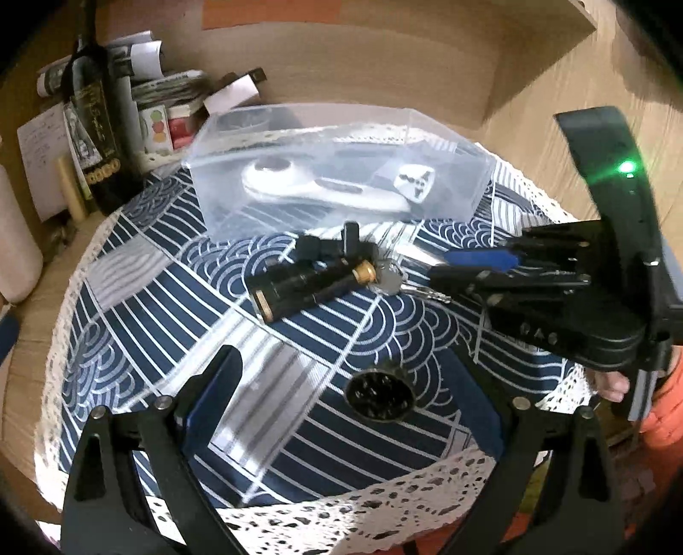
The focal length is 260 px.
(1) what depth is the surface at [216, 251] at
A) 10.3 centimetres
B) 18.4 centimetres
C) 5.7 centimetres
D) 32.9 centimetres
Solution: B) 18.4 centimetres
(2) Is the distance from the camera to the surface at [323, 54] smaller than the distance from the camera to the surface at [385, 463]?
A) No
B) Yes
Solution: A) No
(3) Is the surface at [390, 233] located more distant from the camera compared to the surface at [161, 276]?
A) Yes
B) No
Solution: A) Yes
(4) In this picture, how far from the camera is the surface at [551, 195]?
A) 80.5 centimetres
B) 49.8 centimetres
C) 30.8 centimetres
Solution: C) 30.8 centimetres
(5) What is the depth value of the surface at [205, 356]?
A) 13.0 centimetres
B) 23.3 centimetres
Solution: A) 13.0 centimetres
